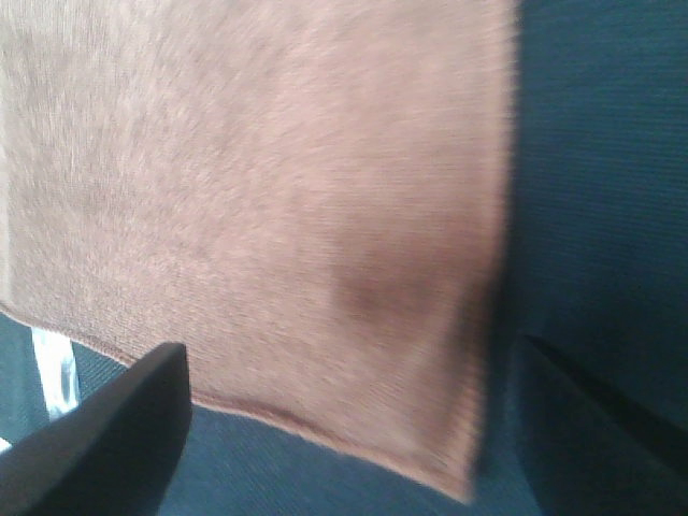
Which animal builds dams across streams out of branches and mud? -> The beaver
Could you check if the towel at <268, 182> is closer to the camera than 0.098 m? Return a boolean. -> false
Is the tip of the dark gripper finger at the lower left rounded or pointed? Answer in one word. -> Rounded
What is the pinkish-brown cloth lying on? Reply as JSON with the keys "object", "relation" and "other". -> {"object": "pinkish-brown cloth", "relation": "on", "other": "dark blue surface"}
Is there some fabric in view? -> Yes, there is a piece of fabric in view.
